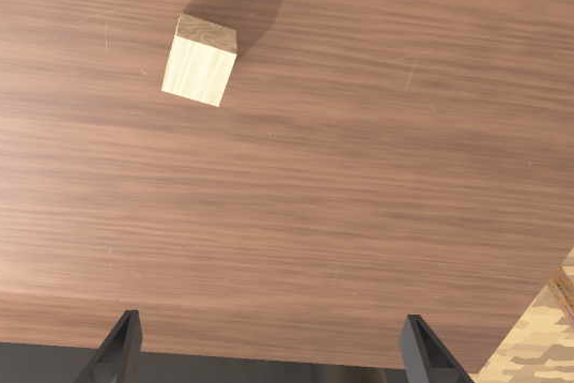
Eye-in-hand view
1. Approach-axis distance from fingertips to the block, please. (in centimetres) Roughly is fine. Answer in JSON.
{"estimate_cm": 20}
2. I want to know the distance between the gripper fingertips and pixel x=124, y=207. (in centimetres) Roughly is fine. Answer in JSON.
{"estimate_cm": 31}
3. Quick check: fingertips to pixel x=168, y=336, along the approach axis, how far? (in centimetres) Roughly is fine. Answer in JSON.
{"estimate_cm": 24}
